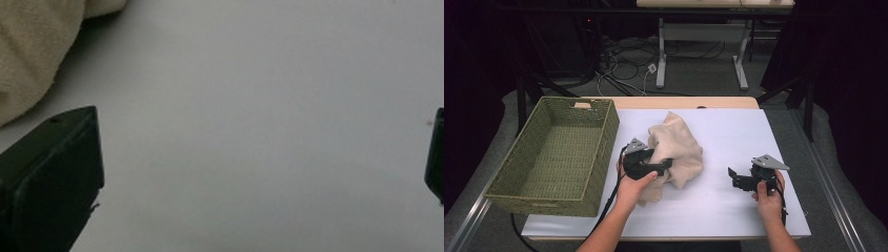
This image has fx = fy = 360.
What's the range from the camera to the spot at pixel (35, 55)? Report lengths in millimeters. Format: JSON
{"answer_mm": 175}
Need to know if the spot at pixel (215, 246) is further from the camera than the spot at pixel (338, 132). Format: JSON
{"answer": false}
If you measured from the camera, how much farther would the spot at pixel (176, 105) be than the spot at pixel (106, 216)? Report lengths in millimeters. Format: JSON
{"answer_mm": 37}
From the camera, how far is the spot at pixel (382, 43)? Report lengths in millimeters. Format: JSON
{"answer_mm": 214}
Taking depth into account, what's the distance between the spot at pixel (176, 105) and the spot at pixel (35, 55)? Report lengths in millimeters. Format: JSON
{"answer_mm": 72}
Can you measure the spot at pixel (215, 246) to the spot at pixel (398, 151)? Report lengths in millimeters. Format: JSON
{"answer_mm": 94}
